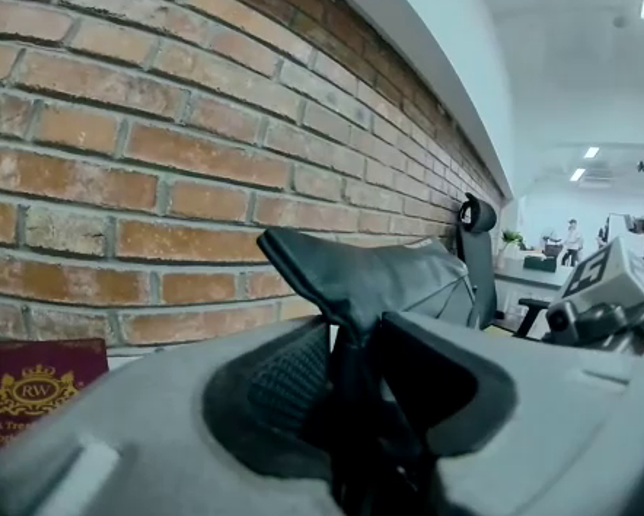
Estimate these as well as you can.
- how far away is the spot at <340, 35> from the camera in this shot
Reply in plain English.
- Seen from the camera, the spot at <340, 35> lies at a depth of 312 mm.
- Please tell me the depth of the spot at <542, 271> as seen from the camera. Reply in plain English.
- The depth of the spot at <542, 271> is 1148 mm.
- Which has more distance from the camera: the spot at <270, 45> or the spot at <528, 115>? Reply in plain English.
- Seen from the camera, of the spot at <528, 115> and the spot at <270, 45> the further one is the spot at <528, 115>.
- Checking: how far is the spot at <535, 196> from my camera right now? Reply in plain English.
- The camera sees the spot at <535, 196> at a depth of 2252 mm.
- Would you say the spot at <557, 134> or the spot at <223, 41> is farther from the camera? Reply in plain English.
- Out of the spot at <557, 134> and the spot at <223, 41>, the one further from the camera is the spot at <557, 134>.
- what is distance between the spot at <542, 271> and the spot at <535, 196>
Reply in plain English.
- The estimated distance from the spot at <535, 196> to the spot at <542, 271> is 2145 mm.
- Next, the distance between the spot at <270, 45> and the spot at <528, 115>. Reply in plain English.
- The Euclidean distance from the spot at <270, 45> to the spot at <528, 115> measures 3184 mm.
